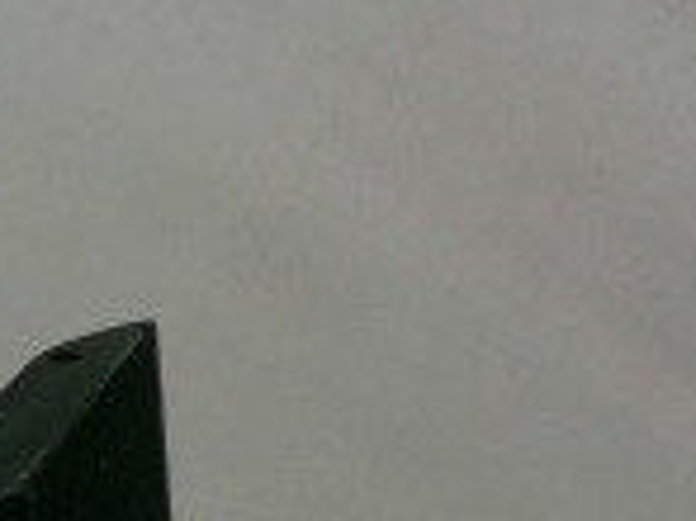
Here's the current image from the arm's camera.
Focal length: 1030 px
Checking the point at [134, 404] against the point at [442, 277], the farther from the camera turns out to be the point at [442, 277].
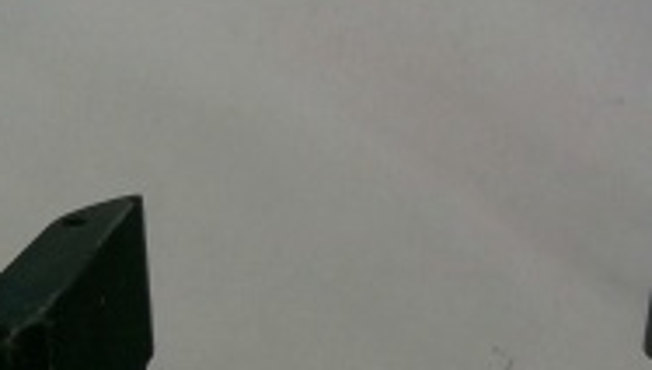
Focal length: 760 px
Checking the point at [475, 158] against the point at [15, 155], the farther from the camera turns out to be the point at [15, 155].
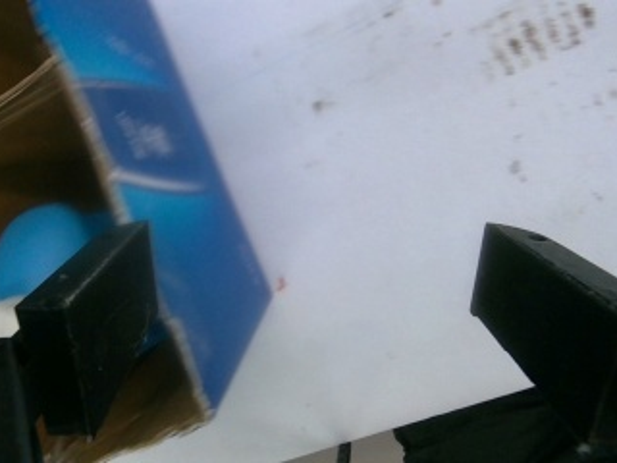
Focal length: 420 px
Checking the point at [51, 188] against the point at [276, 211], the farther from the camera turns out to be the point at [276, 211].
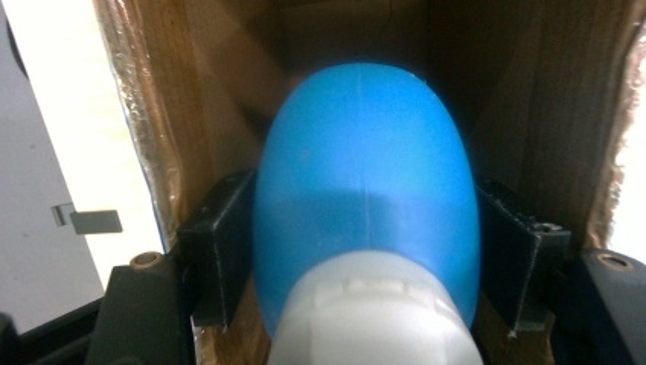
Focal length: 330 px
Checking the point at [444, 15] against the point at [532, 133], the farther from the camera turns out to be the point at [444, 15].
